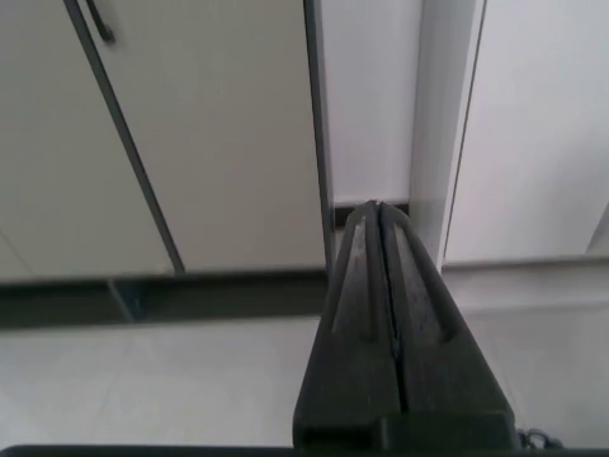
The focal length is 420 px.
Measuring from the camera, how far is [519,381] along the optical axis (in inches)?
24.77

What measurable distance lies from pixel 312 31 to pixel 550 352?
62.2 centimetres

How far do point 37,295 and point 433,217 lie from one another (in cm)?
74.5

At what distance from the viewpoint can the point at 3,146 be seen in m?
0.57

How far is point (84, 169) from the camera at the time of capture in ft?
1.90

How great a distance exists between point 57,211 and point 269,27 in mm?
402

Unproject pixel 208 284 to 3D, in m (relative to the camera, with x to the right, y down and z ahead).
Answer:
(-0.179, 0.107, 0.806)

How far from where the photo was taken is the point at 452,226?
615 millimetres

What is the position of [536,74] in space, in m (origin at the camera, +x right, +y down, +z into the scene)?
(0.277, -0.185, 0.471)

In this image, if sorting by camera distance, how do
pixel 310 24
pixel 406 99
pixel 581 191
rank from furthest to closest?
1. pixel 406 99
2. pixel 581 191
3. pixel 310 24

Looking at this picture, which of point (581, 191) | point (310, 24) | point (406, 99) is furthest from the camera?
point (406, 99)

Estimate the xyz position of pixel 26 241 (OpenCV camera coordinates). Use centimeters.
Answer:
(-41.4, 2.0, 65.9)

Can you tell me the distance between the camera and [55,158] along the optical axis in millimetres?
572

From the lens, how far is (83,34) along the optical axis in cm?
47.9

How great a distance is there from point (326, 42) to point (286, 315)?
1.581 feet

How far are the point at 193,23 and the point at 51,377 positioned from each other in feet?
2.01

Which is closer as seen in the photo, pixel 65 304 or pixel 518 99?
pixel 518 99

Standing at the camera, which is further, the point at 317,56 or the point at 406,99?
the point at 406,99

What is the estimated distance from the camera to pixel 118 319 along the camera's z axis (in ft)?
2.54

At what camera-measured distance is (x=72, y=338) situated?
0.77 m

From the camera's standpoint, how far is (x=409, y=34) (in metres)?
0.69

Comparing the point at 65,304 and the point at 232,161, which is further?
the point at 65,304

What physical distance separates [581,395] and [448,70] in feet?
1.76
